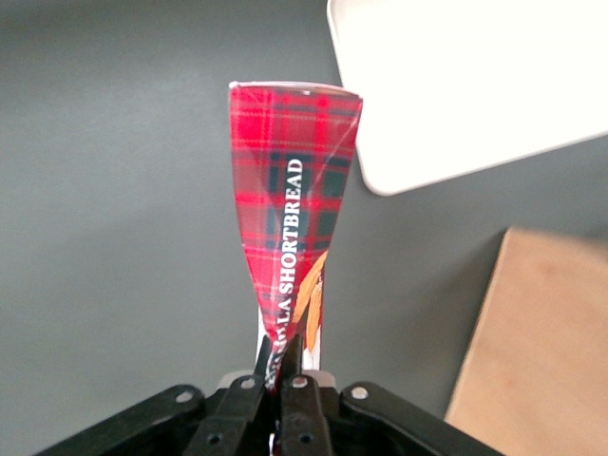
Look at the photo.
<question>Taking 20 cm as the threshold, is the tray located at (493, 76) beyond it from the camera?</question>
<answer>Yes</answer>
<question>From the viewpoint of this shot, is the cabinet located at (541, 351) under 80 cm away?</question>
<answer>Yes</answer>
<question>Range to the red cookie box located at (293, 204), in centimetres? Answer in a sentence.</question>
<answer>Seen from the camera, the red cookie box located at (293, 204) lies at a depth of 11.1 cm.</answer>
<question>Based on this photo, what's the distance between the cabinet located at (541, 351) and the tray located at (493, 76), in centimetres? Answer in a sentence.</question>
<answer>The distance from the cabinet located at (541, 351) to the tray located at (493, 76) is 35.1 cm.</answer>
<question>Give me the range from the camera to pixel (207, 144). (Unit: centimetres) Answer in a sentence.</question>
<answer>The estimated depth of pixel (207, 144) from the camera is 46.8 cm.</answer>
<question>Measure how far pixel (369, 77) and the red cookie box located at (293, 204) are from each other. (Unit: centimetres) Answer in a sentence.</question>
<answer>The vector from pixel (369, 77) to the red cookie box located at (293, 204) has a length of 40.6 cm.</answer>
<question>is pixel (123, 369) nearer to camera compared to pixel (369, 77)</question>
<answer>No</answer>
